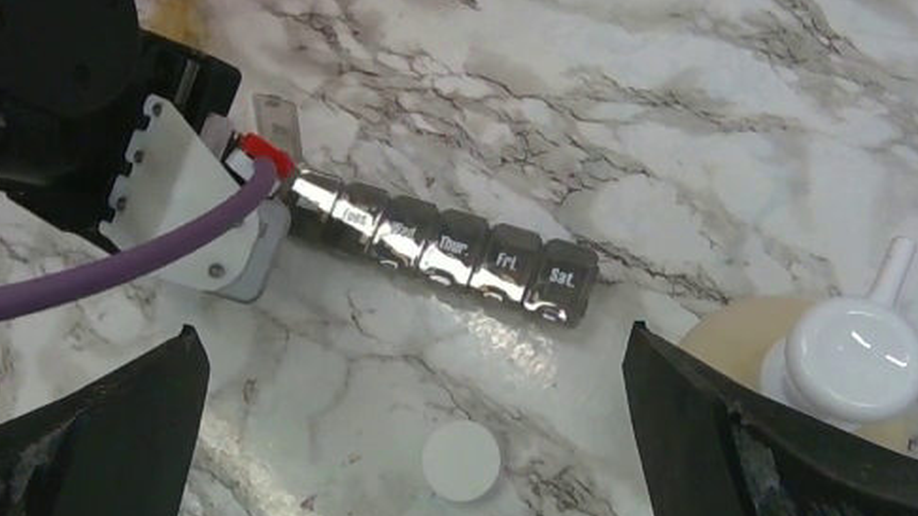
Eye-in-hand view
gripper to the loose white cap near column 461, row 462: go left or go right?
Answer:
I'm going with right.
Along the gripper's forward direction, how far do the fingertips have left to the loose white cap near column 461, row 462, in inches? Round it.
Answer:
About 3 in along the axis.
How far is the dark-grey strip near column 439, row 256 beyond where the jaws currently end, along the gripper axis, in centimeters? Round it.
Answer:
16 cm in the pointing direction.
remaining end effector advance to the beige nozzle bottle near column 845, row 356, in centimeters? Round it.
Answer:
Approx. 1 cm.
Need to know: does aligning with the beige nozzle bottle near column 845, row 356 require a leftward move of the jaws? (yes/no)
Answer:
No
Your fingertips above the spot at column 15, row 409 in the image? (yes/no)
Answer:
Yes.
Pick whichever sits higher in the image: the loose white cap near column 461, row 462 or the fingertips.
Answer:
In the image, the fingertips appear higher than the loose white cap near column 461, row 462.
